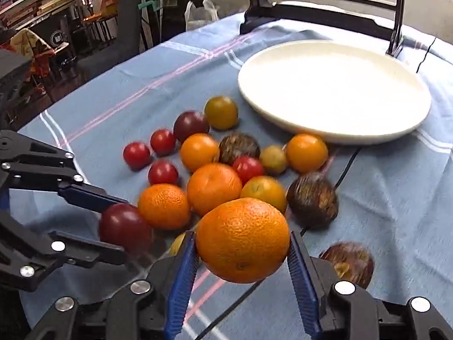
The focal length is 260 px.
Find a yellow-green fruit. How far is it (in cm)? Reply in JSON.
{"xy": [274, 161], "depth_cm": 23.7}
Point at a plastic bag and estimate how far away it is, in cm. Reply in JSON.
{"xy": [195, 16], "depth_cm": 123.2}
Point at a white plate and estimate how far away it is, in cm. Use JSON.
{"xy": [342, 93], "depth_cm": 32.6}
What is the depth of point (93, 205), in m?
0.175
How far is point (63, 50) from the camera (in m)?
2.745
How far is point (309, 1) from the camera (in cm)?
110.3
